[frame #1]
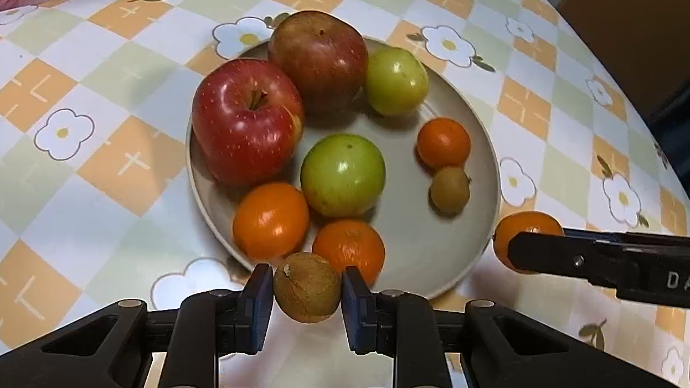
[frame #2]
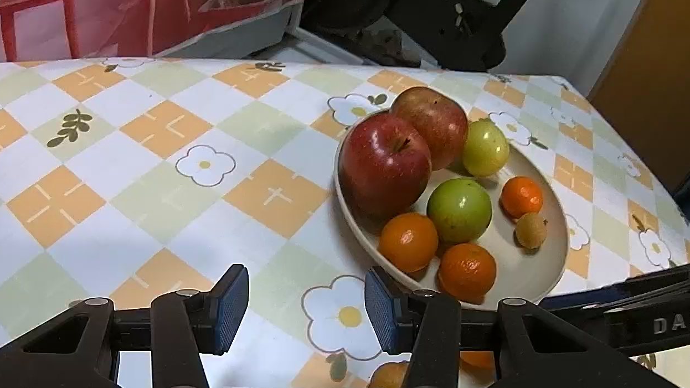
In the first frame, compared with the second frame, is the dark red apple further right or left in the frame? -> left
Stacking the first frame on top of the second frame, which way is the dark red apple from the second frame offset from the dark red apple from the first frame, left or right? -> right
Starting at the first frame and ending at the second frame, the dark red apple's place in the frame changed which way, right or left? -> right
